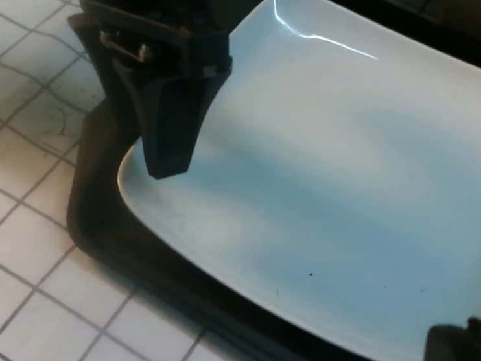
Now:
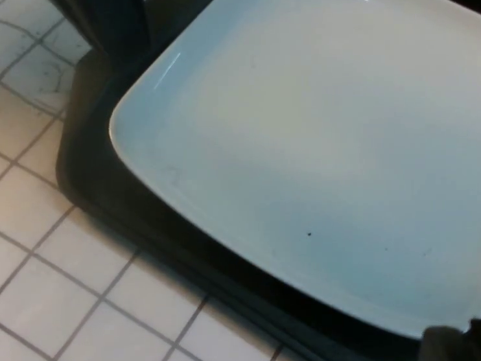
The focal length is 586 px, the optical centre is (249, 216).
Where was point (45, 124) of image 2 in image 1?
[50, 165]
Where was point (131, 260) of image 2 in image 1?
[129, 296]
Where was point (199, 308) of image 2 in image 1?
[196, 341]
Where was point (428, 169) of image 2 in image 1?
[416, 206]
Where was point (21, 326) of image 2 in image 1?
[24, 359]
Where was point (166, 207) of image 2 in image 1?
[166, 243]
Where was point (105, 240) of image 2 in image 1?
[107, 275]
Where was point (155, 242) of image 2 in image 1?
[155, 277]
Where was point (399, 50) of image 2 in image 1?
[388, 93]
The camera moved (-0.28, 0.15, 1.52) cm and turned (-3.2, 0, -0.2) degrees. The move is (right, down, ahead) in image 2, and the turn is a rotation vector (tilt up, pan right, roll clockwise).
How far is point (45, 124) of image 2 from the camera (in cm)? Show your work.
Match in image 1: (50, 165)
Lens distortion: small
With the camera's turn undone = (50, 165) rotated by (3.2, 0, 0.2) degrees = (49, 131)
Parallax in y = 131 − 124 = 7 px, too small to triangulate
Estimated depth ≈ 37.6 cm
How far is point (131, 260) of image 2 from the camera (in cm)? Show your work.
Match in image 1: (129, 296)
Lens distortion: small
With the camera's turn undone = (129, 296) rotated by (3.2, 0, 0.2) degrees = (130, 262)
Parallax in y = 262 − 260 = 2 px, too small to triangulate
Estimated depth ≈ 33.8 cm
